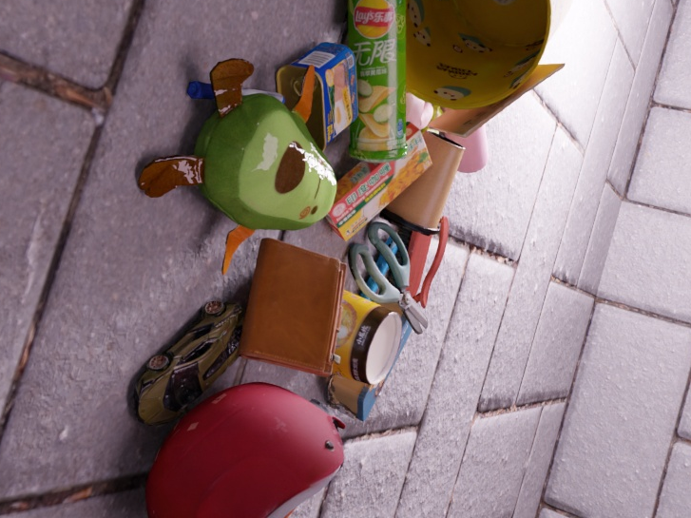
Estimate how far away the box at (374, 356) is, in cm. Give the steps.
Edge pixels: (393, 306), (355, 418)
Real span ≈ 16.7 cm
Span in the image = sqrt((393 - 355)^2 + (418 - 306)^2) = 118 px
Focal length ≈ 870 px
Depth = focal length * real span / span in the image = 870 * 16.7 / 118 = 123.1 cm
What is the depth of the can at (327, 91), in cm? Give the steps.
Edge pixels: (296, 59), (349, 126)
Real span ≈ 9.4 cm
Span in the image = sqrt((349 - 296)^2 + (126 - 59)^2) = 85 px
Depth = focal length * real span / span in the image = 870 * 9.4 / 85 = 96.2 cm
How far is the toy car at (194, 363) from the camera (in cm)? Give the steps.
Edge pixels: (135, 412), (243, 308)
Real span ≈ 15.2 cm
Span in the image = sqrt((243 - 135)^2 + (412 - 308)^2) = 150 px
Depth = focal length * real span / span in the image = 870 * 15.2 / 150 = 88.2 cm
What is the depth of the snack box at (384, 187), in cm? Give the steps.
Edge pixels: (328, 223), (423, 137)
Real span ≈ 16.3 cm
Span in the image = sqrt((423 - 328)^2 + (223 - 137)^2) = 128 px
Depth = focal length * real span / span in the image = 870 * 16.3 / 128 = 110.8 cm
